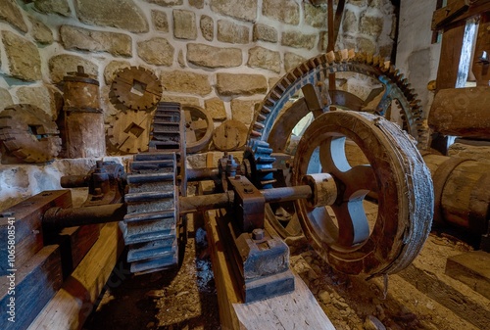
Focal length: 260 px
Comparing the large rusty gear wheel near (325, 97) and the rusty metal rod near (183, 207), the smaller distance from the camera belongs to the rusty metal rod.
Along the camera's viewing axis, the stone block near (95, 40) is 7 ft out.
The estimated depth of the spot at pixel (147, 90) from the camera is 7 ft.
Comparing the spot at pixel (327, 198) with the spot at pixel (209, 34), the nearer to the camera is the spot at pixel (327, 198).
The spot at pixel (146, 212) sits 3 ft from the camera.
